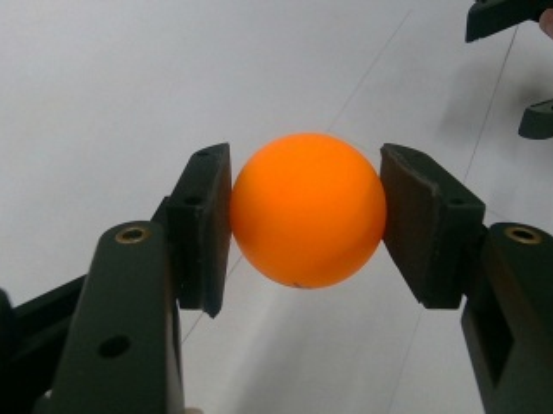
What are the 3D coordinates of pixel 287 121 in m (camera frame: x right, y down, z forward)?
(0.007, -0.056, 0.246)

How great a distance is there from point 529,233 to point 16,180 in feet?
0.739

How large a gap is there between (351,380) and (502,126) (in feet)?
0.712

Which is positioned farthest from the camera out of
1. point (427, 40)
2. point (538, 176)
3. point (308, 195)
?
point (427, 40)

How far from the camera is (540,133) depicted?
0.193 m

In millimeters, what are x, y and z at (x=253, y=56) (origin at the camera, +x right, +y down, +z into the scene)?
(-17, -112, 279)

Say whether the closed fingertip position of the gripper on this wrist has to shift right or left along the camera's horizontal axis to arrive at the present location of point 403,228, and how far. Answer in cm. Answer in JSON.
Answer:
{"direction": "right", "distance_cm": 2.7}

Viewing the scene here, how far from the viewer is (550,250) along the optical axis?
71 millimetres

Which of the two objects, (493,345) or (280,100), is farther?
(280,100)

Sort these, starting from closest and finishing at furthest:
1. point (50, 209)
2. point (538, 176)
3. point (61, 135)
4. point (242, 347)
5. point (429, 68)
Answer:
1. point (242, 347)
2. point (50, 209)
3. point (61, 135)
4. point (538, 176)
5. point (429, 68)

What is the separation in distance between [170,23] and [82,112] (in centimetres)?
10.9

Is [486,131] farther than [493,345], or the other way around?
[486,131]

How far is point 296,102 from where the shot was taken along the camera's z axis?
0.843ft

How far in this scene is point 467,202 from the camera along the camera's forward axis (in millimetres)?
80

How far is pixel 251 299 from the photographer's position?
18.0cm

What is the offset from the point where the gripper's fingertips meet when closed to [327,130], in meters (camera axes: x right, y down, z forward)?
(0.027, -0.046, 0.139)

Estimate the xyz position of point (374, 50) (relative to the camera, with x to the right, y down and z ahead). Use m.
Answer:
(0.079, -0.127, 0.303)

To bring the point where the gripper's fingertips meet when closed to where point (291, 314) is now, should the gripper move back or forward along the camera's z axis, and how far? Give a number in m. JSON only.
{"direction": "forward", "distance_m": 0.070}

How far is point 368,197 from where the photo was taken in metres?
0.097

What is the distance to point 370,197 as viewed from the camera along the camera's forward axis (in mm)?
97

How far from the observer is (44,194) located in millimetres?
196

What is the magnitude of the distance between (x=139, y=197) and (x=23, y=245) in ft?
0.188

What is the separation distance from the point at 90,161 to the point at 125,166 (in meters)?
0.019

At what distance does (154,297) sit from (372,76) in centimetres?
26.7

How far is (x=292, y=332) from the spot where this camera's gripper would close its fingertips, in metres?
0.091

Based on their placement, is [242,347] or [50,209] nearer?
[242,347]

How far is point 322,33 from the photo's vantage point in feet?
1.004
